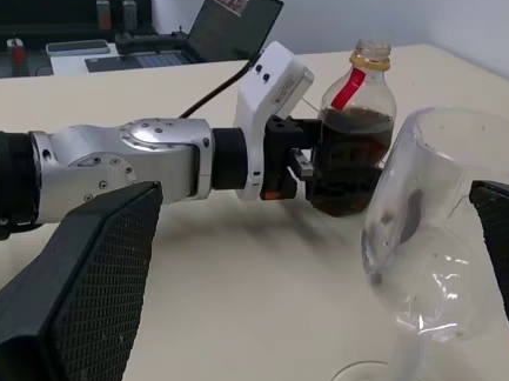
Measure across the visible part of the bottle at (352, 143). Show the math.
Real span ≈ 15.0 cm
Edges: (338, 217), (372, 42)
Span in the image = √((372 − 338)² + (217 − 42)²) = 178 px
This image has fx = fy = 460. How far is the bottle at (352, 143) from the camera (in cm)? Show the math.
Distance from the camera = focal length × real span / span in the image = 460 × 15.0 / 178 = 38.8 cm
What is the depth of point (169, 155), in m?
0.324
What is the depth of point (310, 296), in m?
0.326
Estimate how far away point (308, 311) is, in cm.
31.6
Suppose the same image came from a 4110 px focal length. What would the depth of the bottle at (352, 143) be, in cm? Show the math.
Distance from the camera = focal length × real span / span in the image = 4110 × 15.0 / 178 = 346.3 cm
